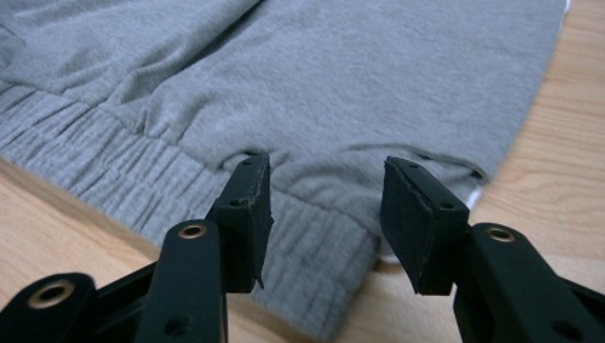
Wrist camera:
Input: If I'm looking through this camera, how far away is the waistband near (177, 186)? (in centimetres) Return JSON.
Output: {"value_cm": 12.6}
Input: ok so pixel (117, 145) and pixel (113, 276), which one is further away from the camera in this shot
Return JSON.
Output: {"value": "pixel (117, 145)"}
Input: How far would I have to move to get from pixel (196, 173) to the waistband near (177, 186) in a straight line? (in centimetres) Return JSON.
Output: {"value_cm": 0.9}
Input: What depth would a depth sensor at the camera report for pixel (368, 290)? (in centimetres) Return JSON.
Output: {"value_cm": 11.5}
Input: Estimate how far pixel (110, 103) lies from pixel (117, 145) in the physical scene. (in centimetres) Return JSON.
Output: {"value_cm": 3.3}
Input: Which one's nearer, pixel (67, 115) or pixel (196, 173)? Return JSON.
Output: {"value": "pixel (196, 173)"}
Input: How far from the camera would you say pixel (110, 103) is? (in centimetres) Return JSON.
Output: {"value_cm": 16.9}
Input: the depth at pixel (112, 215)? (in centimetres) Return JSON.
Output: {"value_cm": 12.1}
